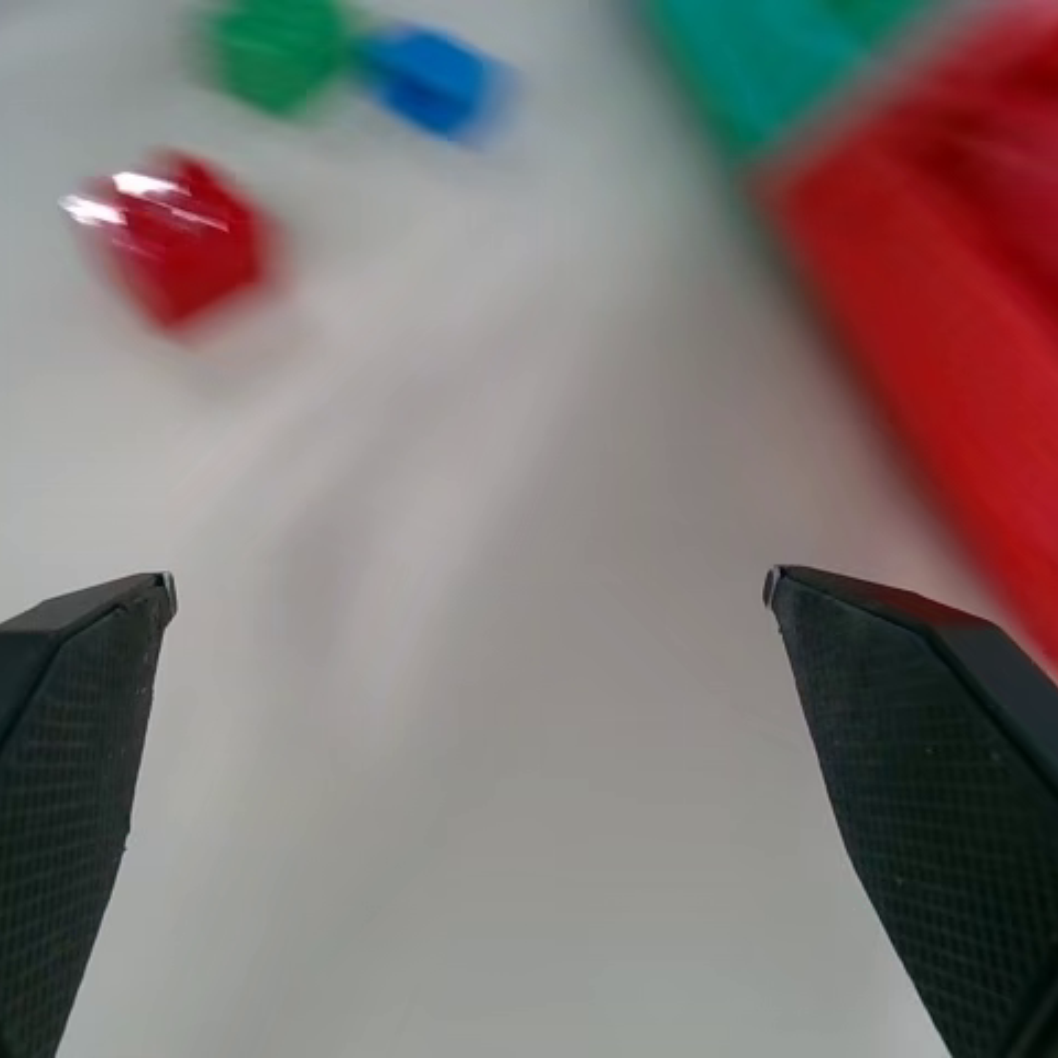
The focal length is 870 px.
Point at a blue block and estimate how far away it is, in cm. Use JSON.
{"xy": [439, 87], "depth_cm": 23.6}
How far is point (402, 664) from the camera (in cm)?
16.7
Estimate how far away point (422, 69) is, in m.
0.237
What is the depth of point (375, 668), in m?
0.167
